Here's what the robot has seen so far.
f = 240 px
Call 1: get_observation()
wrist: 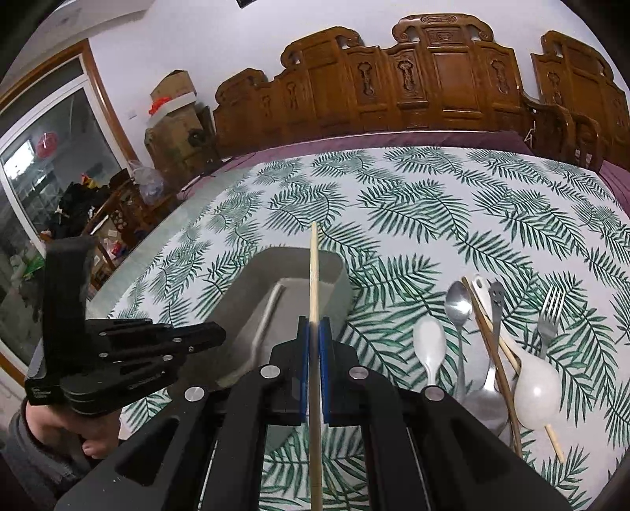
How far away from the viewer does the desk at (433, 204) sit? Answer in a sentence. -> The desk at (433, 204) appears at a camera distance of 34.3 centimeters.
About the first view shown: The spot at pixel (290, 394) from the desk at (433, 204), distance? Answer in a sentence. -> From the spot at pixel (290, 394) to the desk at (433, 204) it is 36.3 centimeters.
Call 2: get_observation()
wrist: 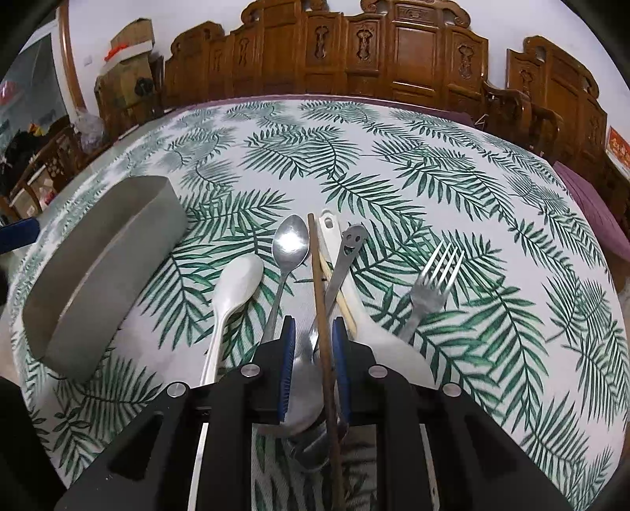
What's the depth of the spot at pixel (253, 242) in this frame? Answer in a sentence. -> The spot at pixel (253, 242) appears at a camera distance of 20.1 centimeters.
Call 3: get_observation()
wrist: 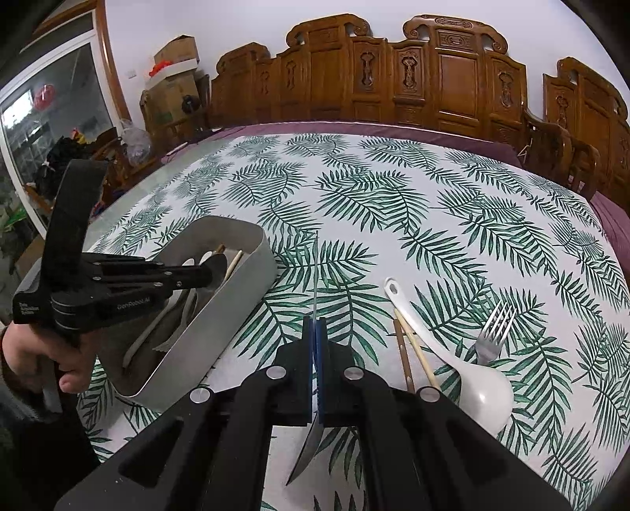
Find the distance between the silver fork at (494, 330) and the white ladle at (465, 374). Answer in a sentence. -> Going straight from the silver fork at (494, 330) to the white ladle at (465, 374) covers 6.3 centimeters.
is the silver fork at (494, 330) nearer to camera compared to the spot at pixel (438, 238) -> Yes
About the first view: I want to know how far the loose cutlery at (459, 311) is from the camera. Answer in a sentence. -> Measured from the camera, the loose cutlery at (459, 311) is 20.6 centimeters away.
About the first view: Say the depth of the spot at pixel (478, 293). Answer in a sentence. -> The spot at pixel (478, 293) lies at roughly 21.3 centimeters from the camera.
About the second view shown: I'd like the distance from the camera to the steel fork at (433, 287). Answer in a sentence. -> The estimated depth of the steel fork at (433, 287) from the camera is 16.2 centimeters.
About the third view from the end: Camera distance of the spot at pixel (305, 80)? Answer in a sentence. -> The camera sees the spot at pixel (305, 80) at a depth of 113.0 centimeters.
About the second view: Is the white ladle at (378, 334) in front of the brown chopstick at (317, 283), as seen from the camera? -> Yes
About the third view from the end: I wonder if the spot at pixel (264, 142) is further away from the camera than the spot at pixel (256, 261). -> Yes
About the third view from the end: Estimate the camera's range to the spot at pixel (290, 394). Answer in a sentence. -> The estimated depth of the spot at pixel (290, 394) from the camera is 7.2 centimeters.
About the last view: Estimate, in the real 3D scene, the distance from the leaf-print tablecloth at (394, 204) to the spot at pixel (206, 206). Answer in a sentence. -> The distance from the leaf-print tablecloth at (394, 204) to the spot at pixel (206, 206) is 32.8 centimeters.
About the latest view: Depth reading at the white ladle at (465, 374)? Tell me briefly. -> The white ladle at (465, 374) sits 14.4 centimeters from the camera.
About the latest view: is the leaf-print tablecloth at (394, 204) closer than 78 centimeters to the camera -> Yes
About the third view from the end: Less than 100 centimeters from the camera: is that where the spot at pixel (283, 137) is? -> No
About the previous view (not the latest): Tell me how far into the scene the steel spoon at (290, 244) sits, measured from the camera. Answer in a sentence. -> The steel spoon at (290, 244) has a depth from the camera of 18.1 centimeters.
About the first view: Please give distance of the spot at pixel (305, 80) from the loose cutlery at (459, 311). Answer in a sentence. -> The actual distance between the spot at pixel (305, 80) and the loose cutlery at (459, 311) is close to 147.9 centimeters.
